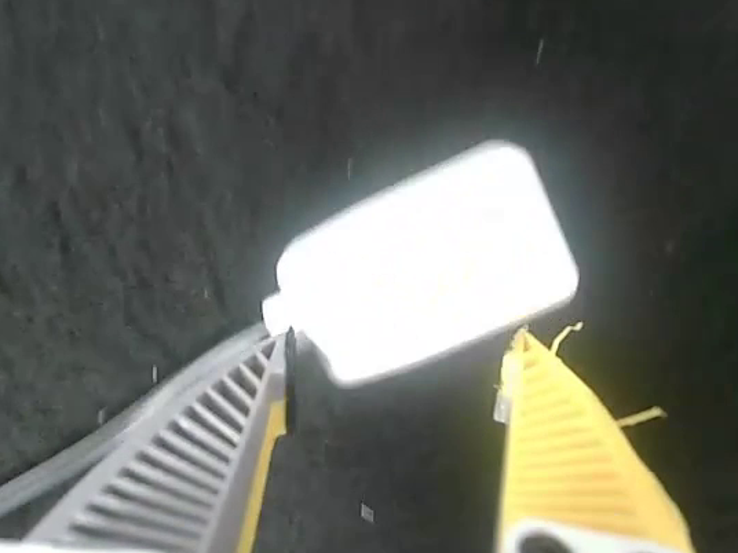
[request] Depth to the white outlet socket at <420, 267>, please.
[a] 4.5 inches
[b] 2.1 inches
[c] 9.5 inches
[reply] [a] 4.5 inches
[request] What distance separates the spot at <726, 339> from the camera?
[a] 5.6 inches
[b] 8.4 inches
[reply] [a] 5.6 inches
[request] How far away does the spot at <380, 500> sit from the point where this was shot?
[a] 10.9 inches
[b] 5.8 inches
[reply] [b] 5.8 inches
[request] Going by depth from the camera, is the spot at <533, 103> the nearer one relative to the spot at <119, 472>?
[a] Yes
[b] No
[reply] [b] No
